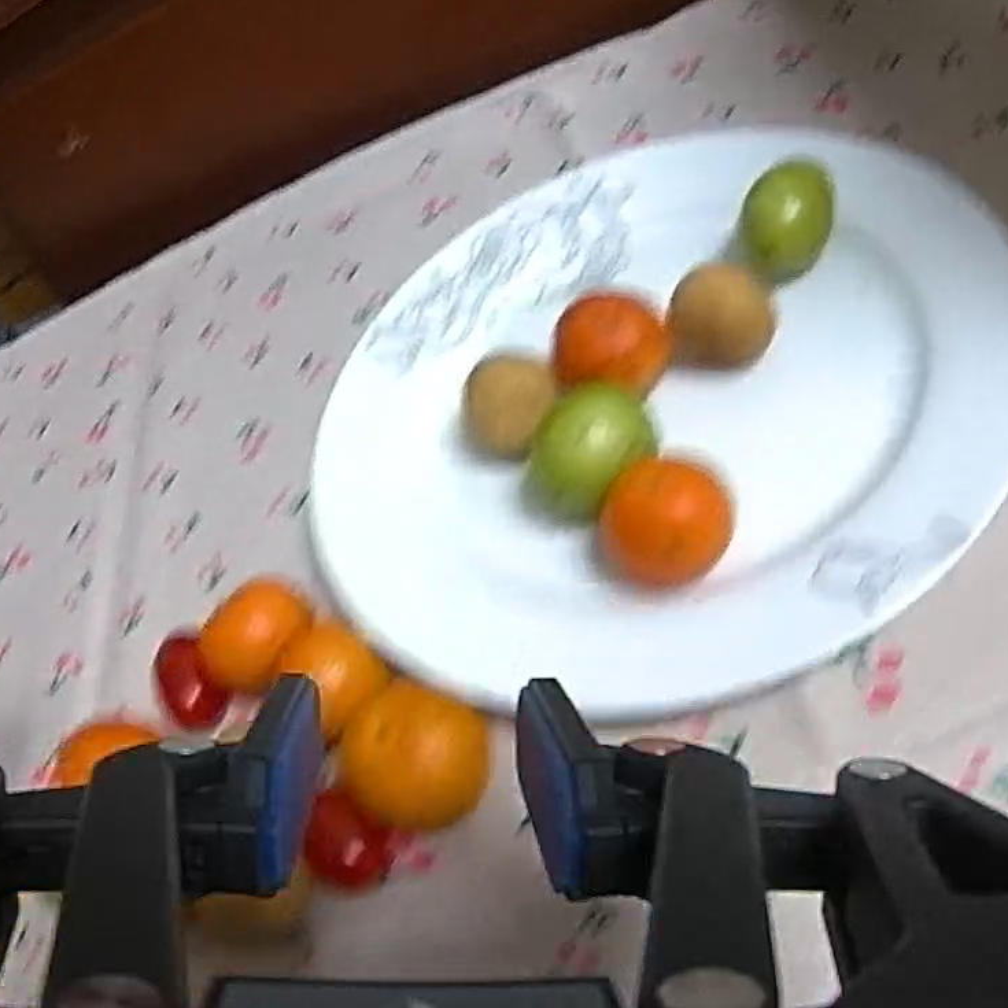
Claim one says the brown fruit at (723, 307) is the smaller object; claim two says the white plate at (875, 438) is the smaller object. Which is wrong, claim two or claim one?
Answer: claim two
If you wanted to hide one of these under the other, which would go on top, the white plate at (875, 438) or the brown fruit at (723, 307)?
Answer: the white plate
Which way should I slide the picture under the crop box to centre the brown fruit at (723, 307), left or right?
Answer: left
